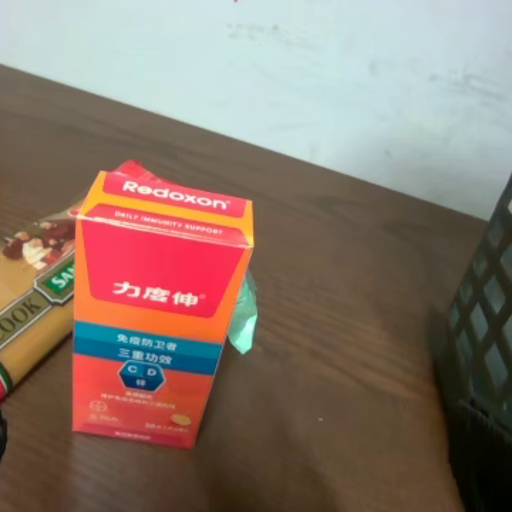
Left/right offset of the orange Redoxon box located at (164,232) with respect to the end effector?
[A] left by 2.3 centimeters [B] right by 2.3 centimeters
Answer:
A
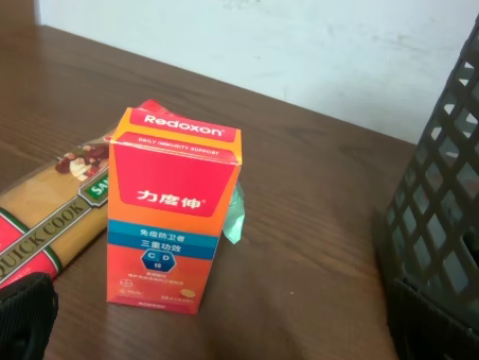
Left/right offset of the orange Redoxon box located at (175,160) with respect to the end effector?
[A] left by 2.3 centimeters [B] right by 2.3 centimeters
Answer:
A
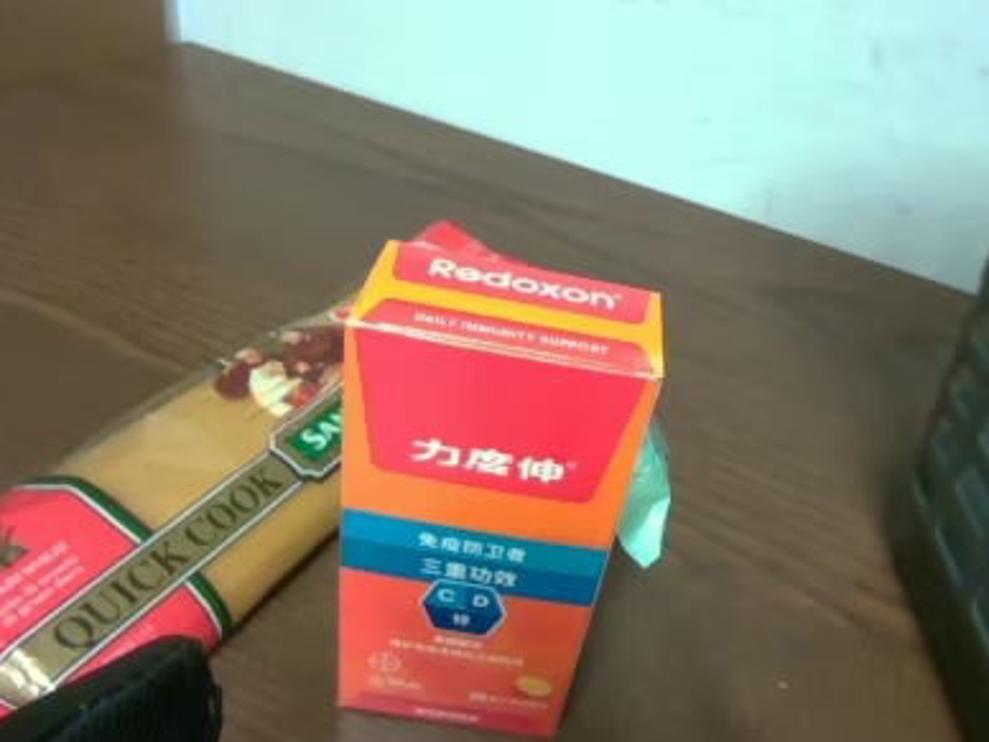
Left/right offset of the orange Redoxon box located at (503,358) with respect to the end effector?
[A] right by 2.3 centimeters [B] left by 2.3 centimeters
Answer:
B
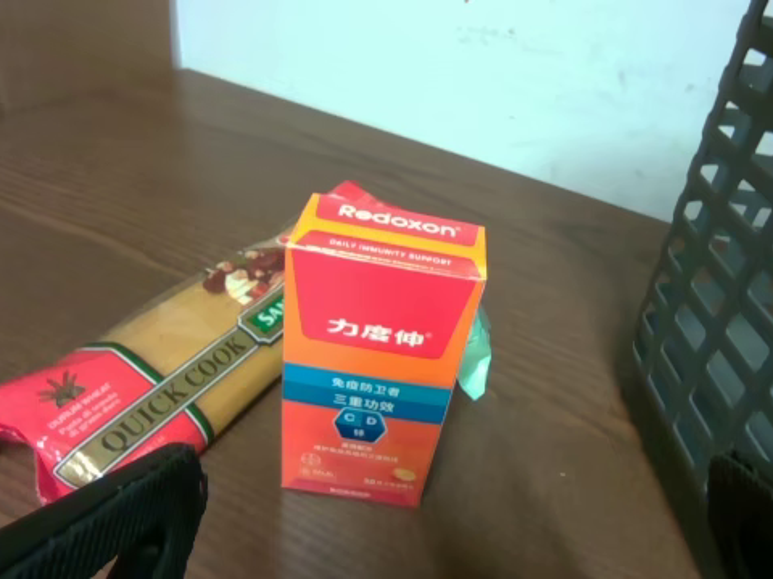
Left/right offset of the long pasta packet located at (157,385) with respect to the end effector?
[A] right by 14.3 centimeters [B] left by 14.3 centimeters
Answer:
B
